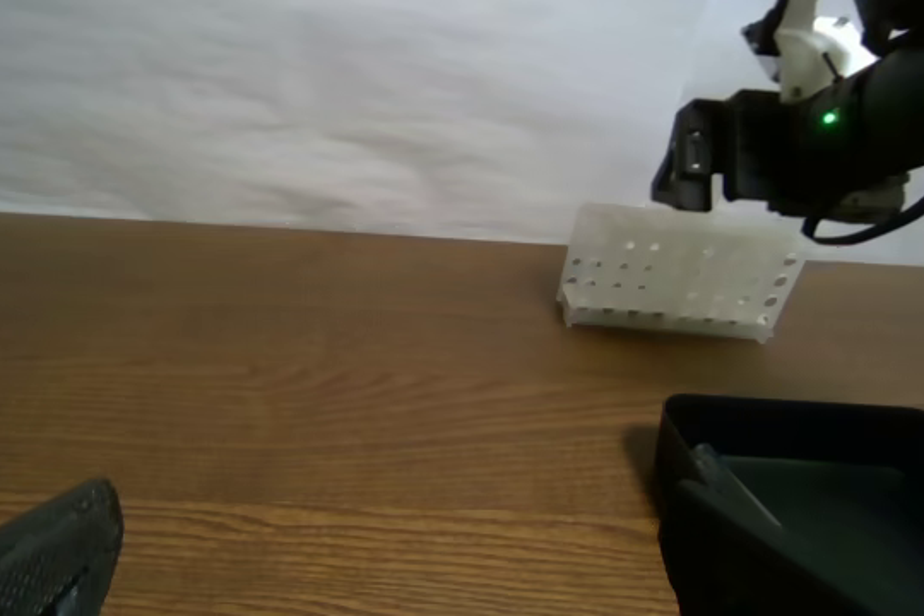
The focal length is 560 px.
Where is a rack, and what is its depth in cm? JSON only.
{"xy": [681, 276], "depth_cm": 45.7}
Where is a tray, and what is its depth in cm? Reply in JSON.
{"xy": [810, 462], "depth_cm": 35.1}
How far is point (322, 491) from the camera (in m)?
0.31
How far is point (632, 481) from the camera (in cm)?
33.3
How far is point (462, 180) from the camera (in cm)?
60.2
